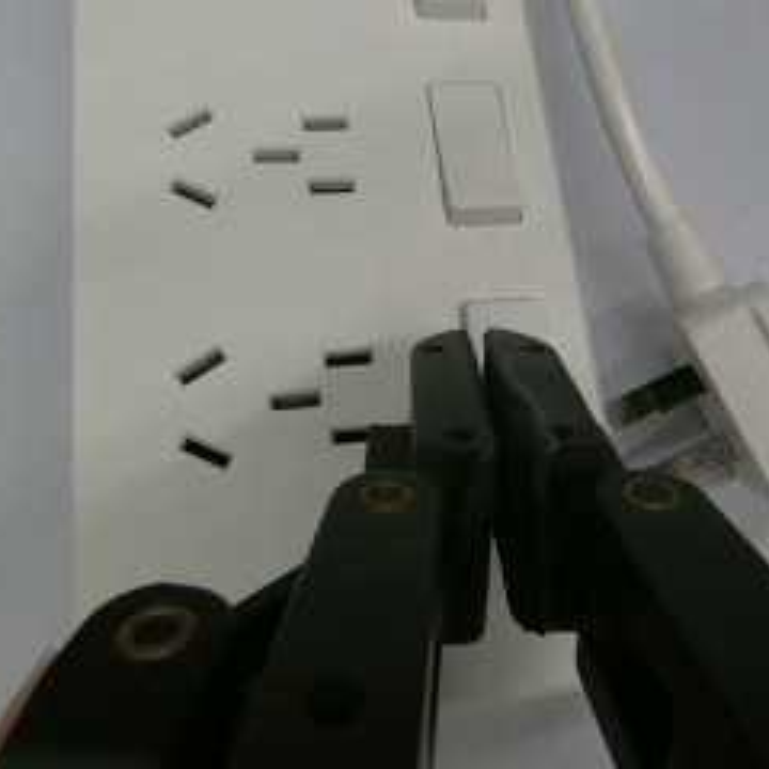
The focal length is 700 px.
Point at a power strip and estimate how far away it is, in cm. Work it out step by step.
Pixel: (296, 273)
Edges: (75, 307), (578, 307)
Size in the image = 578 - 75 = 503 px
Real size ≈ 8.2 cm
Distance = focal length × real size / size in the image = 700 × 8.2 / 503 = 11.4 cm
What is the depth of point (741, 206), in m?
0.159
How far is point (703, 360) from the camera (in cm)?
11.6
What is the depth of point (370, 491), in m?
0.072
